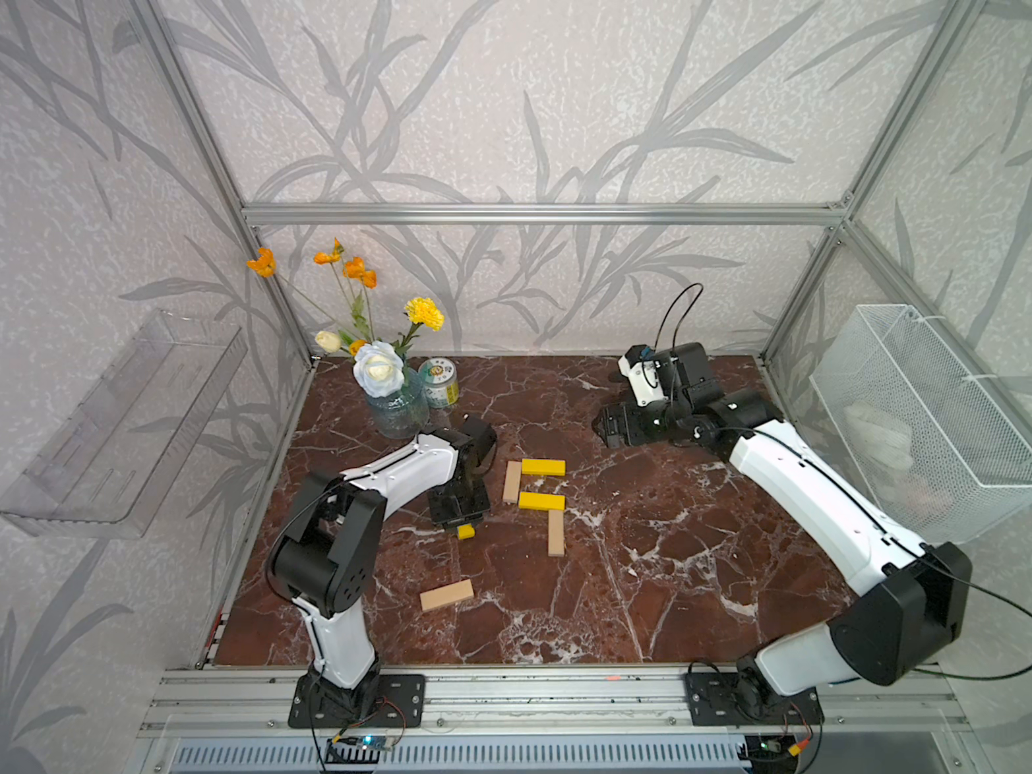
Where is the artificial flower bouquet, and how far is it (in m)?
(380, 370), 0.756 m
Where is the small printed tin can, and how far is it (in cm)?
(438, 376), 107.6 cm
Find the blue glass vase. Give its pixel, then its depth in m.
(392, 416), 1.086 m
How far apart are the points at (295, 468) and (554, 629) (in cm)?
62.3
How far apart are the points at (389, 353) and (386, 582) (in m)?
0.420
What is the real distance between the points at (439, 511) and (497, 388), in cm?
41.6
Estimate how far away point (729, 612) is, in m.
0.839
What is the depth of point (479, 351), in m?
1.264
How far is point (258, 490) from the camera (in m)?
1.048
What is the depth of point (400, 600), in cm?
85.5
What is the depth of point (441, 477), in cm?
65.9
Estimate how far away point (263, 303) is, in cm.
108.6
